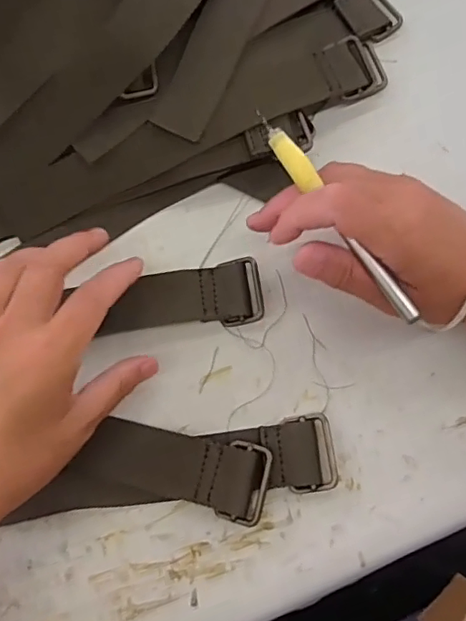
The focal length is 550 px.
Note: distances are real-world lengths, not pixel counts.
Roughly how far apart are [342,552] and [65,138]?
30.1 centimetres

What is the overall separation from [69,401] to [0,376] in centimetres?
3.7

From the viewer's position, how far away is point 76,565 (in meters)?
0.317

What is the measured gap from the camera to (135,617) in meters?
0.307

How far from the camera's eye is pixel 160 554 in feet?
1.037

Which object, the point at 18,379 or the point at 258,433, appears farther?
the point at 258,433

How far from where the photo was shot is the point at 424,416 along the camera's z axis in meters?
0.330

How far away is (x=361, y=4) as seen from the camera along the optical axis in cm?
39.5

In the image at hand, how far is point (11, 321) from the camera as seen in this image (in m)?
0.278

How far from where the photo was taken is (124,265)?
315 millimetres

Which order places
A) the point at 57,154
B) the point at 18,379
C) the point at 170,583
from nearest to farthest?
the point at 18,379, the point at 170,583, the point at 57,154

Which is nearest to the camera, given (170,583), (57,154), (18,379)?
(18,379)

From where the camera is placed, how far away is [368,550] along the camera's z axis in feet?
1.017

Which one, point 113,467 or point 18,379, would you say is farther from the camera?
point 113,467

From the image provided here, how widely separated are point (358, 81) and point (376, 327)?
172 mm

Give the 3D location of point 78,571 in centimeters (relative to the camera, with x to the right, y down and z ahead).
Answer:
(-8.6, 14.7, 31.7)

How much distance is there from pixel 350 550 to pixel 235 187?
23.7cm

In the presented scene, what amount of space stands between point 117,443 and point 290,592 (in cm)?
12.8

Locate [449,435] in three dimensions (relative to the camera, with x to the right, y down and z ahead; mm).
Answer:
(131, 75, 327)

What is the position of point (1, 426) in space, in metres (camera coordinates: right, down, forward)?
(-0.107, 0.054, 0.260)

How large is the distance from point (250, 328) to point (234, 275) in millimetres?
35

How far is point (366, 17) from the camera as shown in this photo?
1.283 feet

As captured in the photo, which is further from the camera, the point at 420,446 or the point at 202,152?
the point at 202,152
